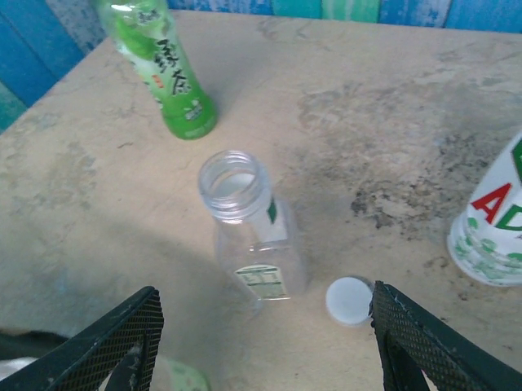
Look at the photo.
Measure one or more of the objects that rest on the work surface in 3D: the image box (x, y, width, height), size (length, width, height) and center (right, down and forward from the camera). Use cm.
clear glass bottle: [199, 151, 108, 149], [5.3, 5.2, 15.6], [0.2, 4.1, 23.5] cm

